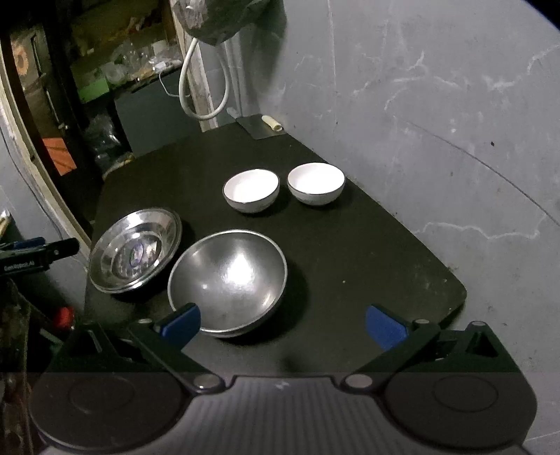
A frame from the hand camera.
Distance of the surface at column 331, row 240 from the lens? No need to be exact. Close to 34cm.
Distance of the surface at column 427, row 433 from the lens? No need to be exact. Close to 3cm.
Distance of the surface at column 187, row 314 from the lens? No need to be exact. Close to 11cm.
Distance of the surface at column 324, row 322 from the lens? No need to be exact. Close to 26cm.
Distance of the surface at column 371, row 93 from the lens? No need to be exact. Close to 29cm.
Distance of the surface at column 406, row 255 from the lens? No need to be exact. Close to 31cm.
